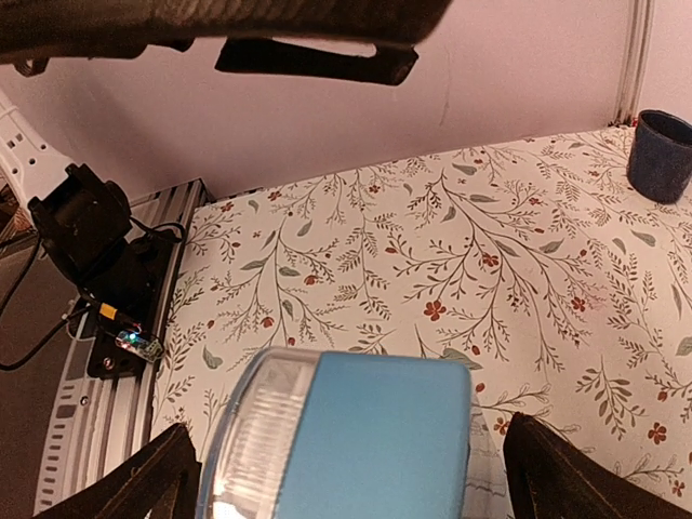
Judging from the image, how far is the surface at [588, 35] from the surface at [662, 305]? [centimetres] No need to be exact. approximately 43 cm
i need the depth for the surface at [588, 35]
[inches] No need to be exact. approximately 16 in
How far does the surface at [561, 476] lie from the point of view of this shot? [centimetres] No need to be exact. approximately 6 cm
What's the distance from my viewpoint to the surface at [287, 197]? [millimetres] approximately 439 mm
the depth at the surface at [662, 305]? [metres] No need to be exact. approximately 0.24 m
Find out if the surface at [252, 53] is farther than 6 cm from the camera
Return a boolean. true
